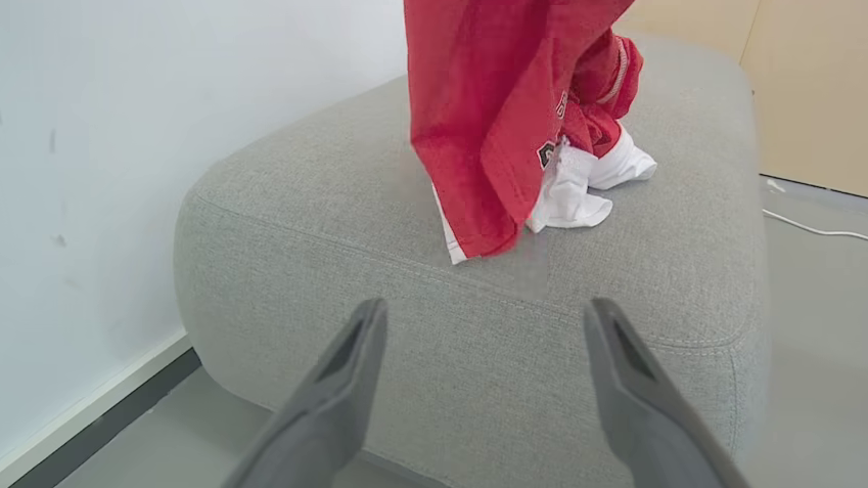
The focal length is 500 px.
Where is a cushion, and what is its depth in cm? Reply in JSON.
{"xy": [543, 398], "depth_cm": 36.6}
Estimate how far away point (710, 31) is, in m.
1.182
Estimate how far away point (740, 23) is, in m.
1.152
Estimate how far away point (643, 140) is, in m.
0.535
